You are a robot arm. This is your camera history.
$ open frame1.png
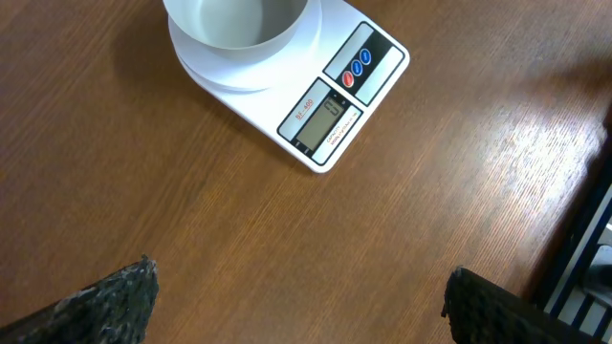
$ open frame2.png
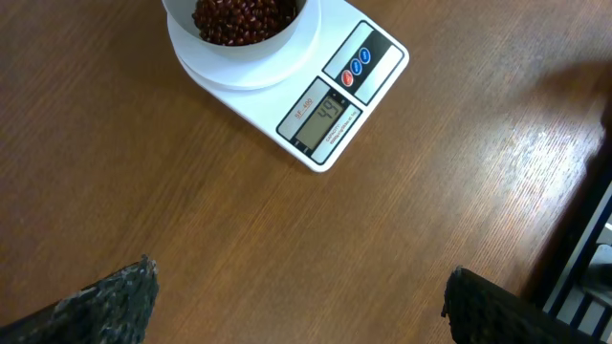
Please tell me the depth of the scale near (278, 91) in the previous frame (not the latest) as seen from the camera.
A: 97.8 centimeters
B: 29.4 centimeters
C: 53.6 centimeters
B
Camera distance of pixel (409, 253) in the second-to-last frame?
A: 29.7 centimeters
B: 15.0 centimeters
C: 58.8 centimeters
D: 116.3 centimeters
A
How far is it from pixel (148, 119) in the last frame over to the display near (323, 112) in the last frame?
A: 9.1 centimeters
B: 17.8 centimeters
B
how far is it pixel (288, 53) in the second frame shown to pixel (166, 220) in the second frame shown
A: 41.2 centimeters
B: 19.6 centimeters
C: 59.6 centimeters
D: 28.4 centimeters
B
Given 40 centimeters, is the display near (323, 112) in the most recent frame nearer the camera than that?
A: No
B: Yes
B
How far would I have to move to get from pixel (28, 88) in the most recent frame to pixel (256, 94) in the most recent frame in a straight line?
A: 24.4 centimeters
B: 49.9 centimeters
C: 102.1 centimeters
A
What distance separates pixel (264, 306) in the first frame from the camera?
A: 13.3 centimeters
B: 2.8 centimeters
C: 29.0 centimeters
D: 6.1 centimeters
C
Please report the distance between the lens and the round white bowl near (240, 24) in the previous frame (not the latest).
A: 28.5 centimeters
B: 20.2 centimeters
A
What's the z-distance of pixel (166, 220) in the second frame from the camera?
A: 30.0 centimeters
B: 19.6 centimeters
A
